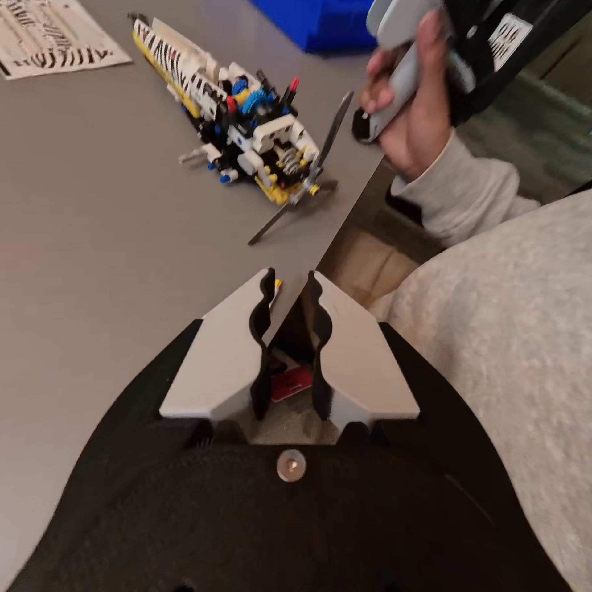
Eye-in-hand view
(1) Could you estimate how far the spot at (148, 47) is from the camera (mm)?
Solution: 208 mm.
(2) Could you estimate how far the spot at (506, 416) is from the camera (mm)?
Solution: 130 mm.
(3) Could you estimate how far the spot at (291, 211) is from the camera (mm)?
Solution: 227 mm.
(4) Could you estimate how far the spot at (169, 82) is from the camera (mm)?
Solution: 217 mm.
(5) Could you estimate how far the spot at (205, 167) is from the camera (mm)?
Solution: 222 mm.
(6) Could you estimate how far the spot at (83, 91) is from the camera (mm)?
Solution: 222 mm.
